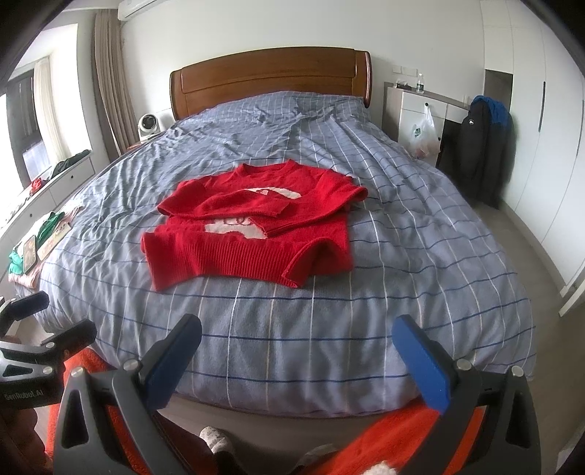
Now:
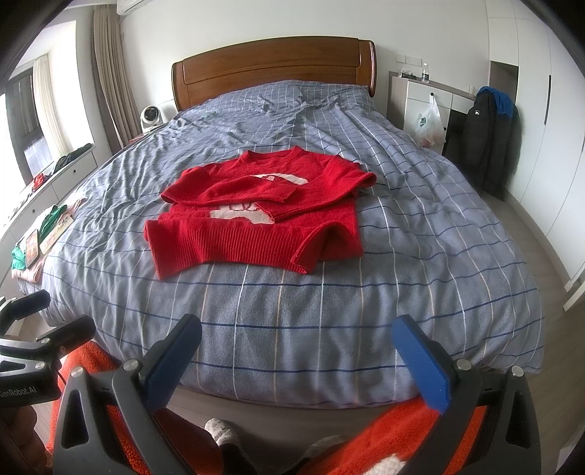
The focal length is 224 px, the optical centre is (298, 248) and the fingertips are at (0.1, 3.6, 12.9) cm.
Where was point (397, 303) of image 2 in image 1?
[386, 316]
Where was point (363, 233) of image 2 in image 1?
[353, 247]
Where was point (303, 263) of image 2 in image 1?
[294, 278]
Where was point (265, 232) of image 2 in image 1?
[258, 247]
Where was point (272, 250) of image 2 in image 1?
[265, 264]
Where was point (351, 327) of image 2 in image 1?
[340, 339]
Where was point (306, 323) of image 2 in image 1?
[297, 335]
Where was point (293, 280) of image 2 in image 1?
[284, 294]
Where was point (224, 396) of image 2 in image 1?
[218, 404]
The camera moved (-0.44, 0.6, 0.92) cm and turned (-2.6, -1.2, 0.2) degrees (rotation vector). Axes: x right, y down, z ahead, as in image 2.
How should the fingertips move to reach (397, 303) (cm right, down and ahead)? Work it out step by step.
Same point in image 1: (386, 316)
Lens distortion: small
With the camera's turn undone = (386, 316) rotated by (2.6, 1.2, -0.2) degrees = (391, 305)
Parallax in x = 391 - 397 = -6 px, too small to triangulate
Depth by eye ≈ 22.8 cm
Right of the camera ≈ 11.1 cm
Down from the camera ≈ 6.2 cm
From the fingertips = (right, down, depth) - fingertips = (11.1, 6.2, 22.8) - (0.1, 3.6, 12.9) = (11.0, 2.6, 9.9) cm
Is that point where the fingertips would close? no
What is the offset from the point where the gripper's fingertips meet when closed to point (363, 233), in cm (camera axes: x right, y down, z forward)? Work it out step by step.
Same point in image 1: (353, 247)
Lens distortion: small
With the camera's turn undone = (353, 247) rotated by (2.6, 1.2, -0.2) degrees = (358, 237)
Parallax in x = 358 - 363 = -5 px, too small to triangulate
Depth by eye ≈ 30.0 cm
Right of the camera ≈ 9.0 cm
Down from the camera ≈ -2.1 cm
From the fingertips = (right, down, depth) - fingertips = (9.0, -2.1, 30.0) - (0.1, 3.6, 12.9) = (8.9, -5.7, 17.1) cm
Is that point where the fingertips would close? no
